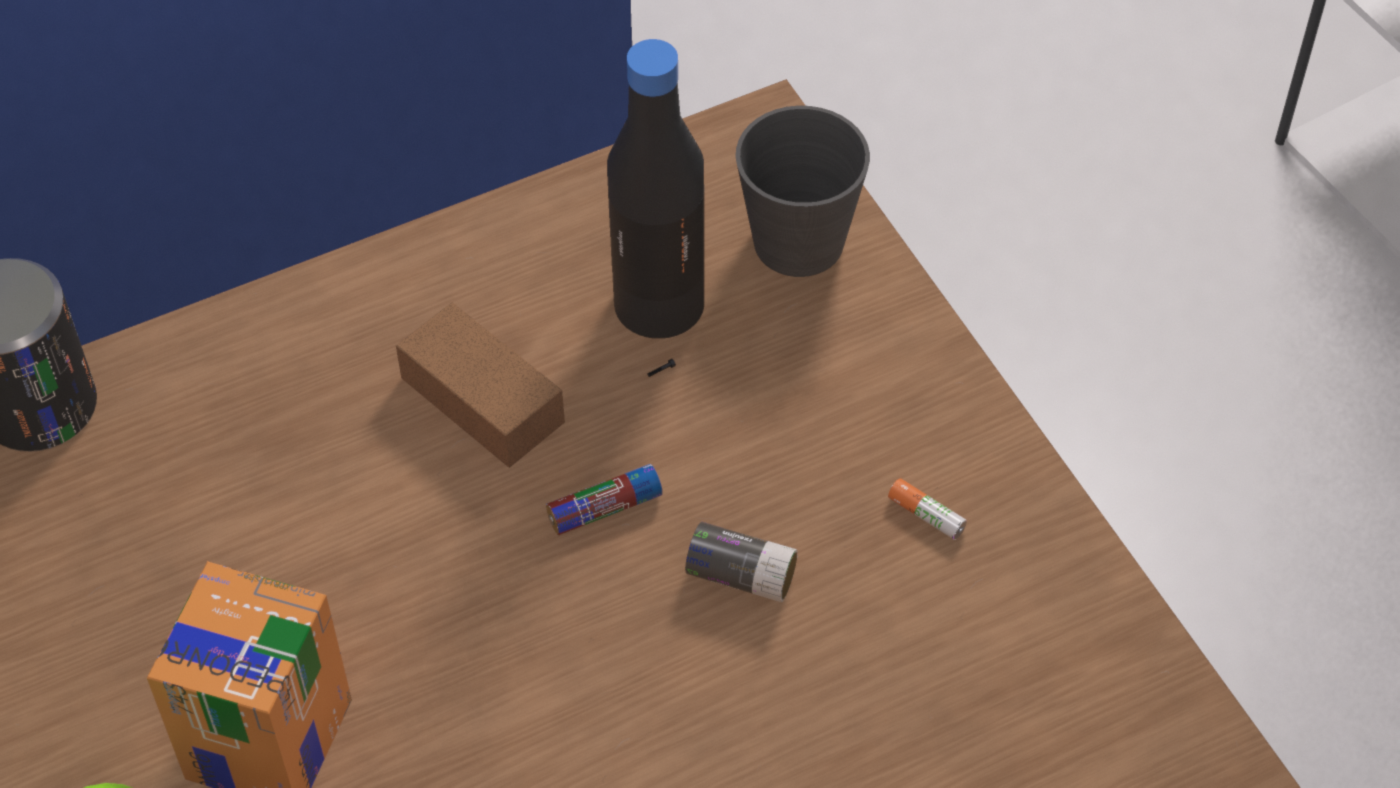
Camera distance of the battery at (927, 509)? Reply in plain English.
From where the picture was taken, the battery at (927, 509) is about 4.9 feet away.

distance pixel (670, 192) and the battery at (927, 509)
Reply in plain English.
Taking depth into account, pixel (670, 192) and the battery at (927, 509) are 0.8 feet apart.

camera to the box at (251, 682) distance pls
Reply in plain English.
The box at (251, 682) is at a depth of 4.3 feet.

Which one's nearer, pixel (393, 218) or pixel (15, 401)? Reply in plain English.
Pixel (393, 218) and pixel (15, 401) differ in depth, and the closer of them is pixel (15, 401).

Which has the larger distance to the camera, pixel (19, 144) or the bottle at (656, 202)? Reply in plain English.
Of the pair pixel (19, 144) and the bottle at (656, 202), the one farther out is pixel (19, 144).

